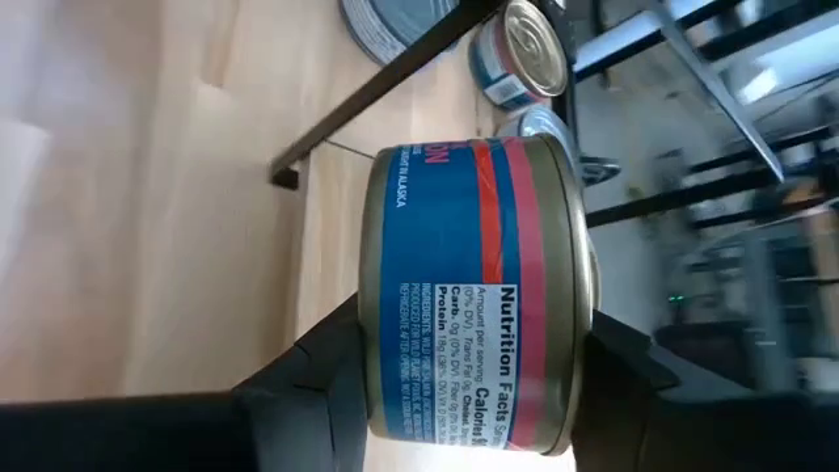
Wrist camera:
Input: what length is the blue-and-red labelled tin at (476,290)
A: 0.067 metres
B: 0.039 metres
Output: A: 0.067 metres
Input: Estimate the blue-and-red labelled tin at (476,290)'s real width, not how big it looks in the image.
A: 0.080 metres
B: 0.250 metres
C: 0.141 metres
D: 0.045 metres
Output: D: 0.045 metres
